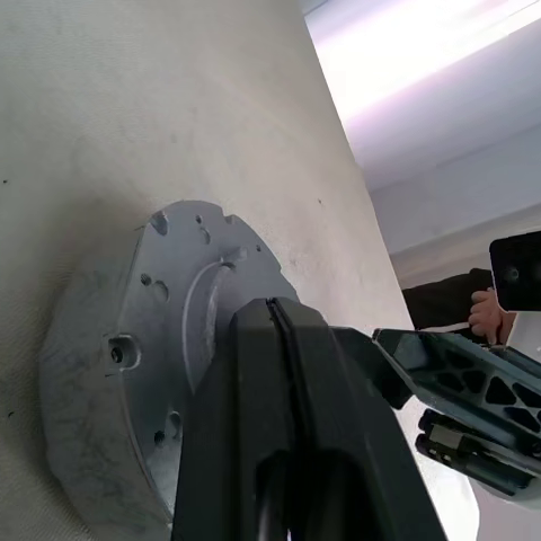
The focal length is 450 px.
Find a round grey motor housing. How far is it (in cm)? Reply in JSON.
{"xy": [143, 312], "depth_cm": 9.3}
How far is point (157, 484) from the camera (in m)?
0.08
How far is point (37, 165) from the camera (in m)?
0.12
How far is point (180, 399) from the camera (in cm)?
9.2
